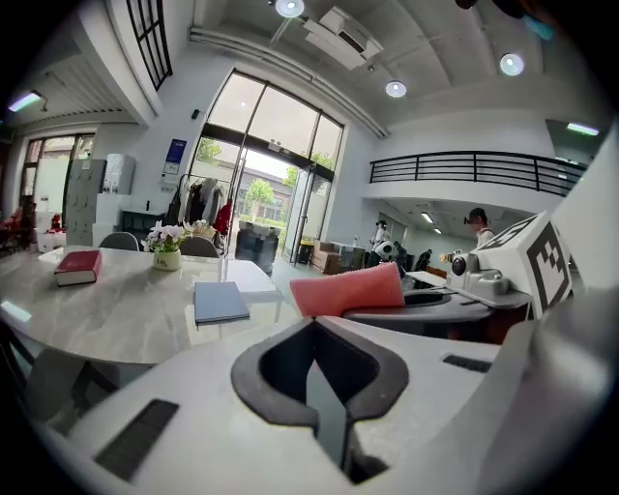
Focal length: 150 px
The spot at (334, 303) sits 0.113 m from the camera.
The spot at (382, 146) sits 4.194 m from the camera.
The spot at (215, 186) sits 2.352 m from the camera.
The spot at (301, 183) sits 3.623 m from the camera.
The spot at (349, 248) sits 3.856 m from the camera.
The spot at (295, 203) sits 3.690 m from the camera.
